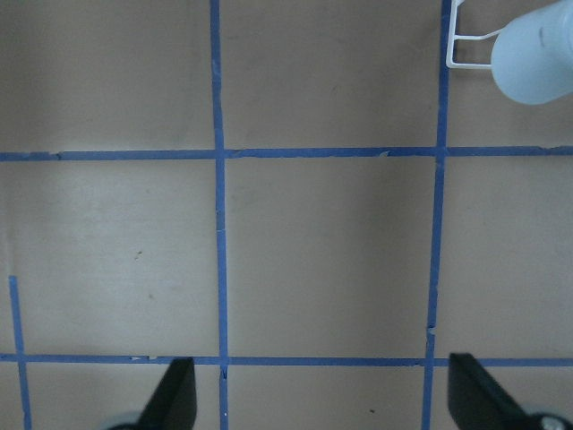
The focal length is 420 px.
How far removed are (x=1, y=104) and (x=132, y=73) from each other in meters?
0.152

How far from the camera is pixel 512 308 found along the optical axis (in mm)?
465

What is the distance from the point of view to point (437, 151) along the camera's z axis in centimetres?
44.3

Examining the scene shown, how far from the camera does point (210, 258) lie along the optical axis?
47.0 centimetres

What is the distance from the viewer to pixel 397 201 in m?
0.453

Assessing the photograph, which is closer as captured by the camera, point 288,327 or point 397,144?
point 397,144

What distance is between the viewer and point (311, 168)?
0.451 meters

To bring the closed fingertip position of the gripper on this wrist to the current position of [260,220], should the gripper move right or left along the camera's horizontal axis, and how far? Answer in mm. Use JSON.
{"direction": "left", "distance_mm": 42}

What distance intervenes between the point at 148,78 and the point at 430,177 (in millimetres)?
319

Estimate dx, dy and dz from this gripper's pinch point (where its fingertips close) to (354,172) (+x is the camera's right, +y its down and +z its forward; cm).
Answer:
(5.9, -10.4, 29.0)

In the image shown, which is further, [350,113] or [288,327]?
[288,327]

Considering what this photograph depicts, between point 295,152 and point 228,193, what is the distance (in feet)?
0.282

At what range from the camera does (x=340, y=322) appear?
0.476 m

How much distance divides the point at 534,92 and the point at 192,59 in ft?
1.063

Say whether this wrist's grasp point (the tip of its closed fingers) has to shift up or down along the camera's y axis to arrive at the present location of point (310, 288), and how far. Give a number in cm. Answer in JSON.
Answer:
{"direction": "down", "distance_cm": 2.6}

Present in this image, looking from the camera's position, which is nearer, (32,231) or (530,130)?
(530,130)

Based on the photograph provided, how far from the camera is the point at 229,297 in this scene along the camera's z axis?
47.7 cm

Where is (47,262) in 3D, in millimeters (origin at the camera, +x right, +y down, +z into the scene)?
(-277, 55, 479)

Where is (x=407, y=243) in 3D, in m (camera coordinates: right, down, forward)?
(0.132, 0.031, 0.459)

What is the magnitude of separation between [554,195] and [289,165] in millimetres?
286

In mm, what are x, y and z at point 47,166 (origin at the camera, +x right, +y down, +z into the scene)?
(-267, -54, 462)

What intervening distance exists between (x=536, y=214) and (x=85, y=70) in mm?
509

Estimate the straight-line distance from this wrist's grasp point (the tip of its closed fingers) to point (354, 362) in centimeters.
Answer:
34.8

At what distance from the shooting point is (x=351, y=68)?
0.434m

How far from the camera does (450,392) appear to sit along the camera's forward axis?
144mm
